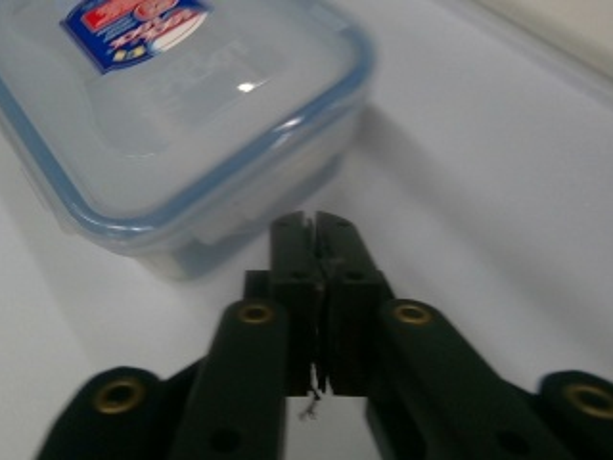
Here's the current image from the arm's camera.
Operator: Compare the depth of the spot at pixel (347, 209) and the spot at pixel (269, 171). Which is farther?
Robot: spot at pixel (347, 209)
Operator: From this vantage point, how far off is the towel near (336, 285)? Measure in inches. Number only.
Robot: Not in frame.
